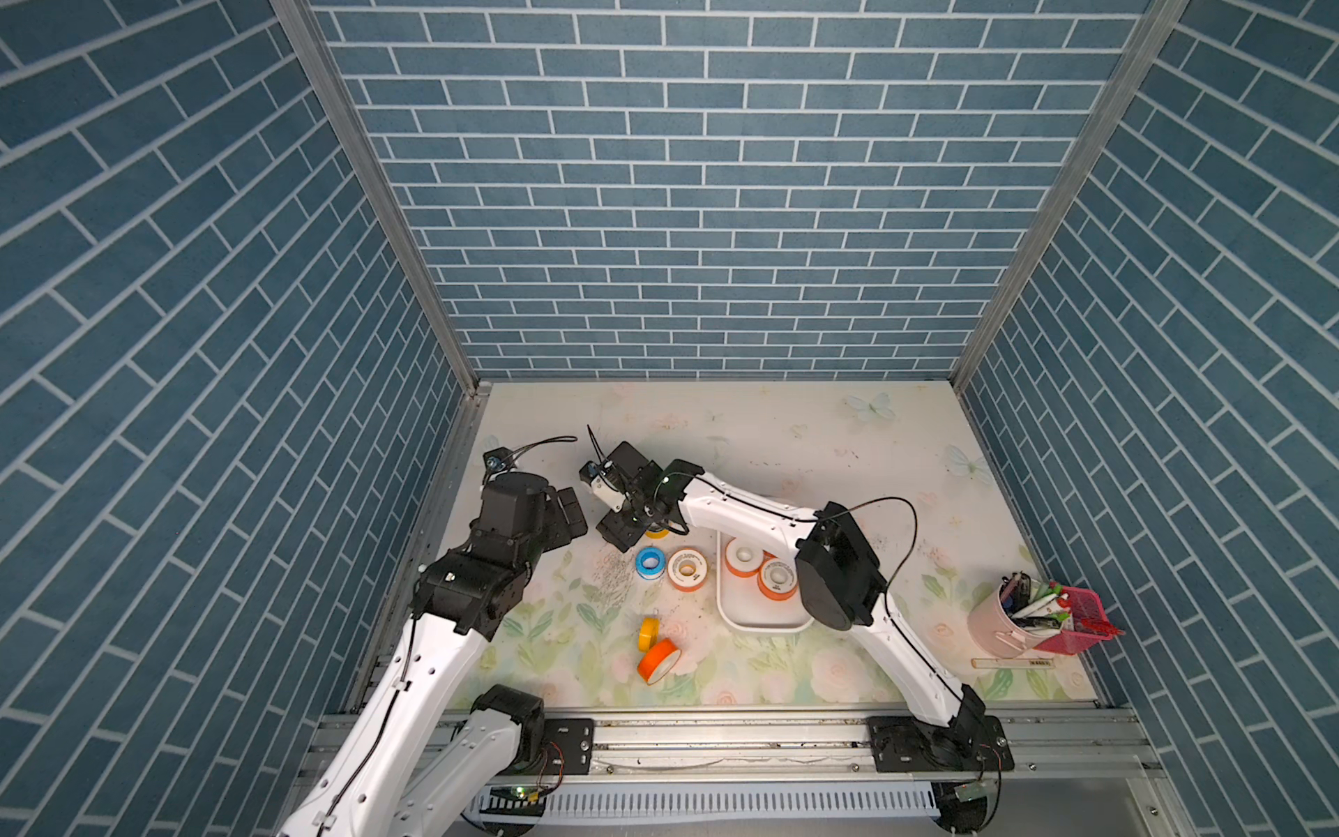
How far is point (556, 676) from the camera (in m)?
0.821
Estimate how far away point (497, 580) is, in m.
0.495
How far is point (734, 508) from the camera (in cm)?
64.2
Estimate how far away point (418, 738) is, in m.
0.434
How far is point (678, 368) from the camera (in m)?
1.249
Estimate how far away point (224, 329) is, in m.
0.612
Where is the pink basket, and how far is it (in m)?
(1088, 621), 0.800 m
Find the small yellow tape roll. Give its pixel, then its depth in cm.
(648, 632), 81.5 cm
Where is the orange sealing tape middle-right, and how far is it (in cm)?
(687, 569), 92.6 cm
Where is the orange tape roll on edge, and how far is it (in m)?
(660, 659), 0.770 m
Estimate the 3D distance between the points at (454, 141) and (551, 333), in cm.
41.5
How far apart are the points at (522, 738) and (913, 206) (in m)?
1.053
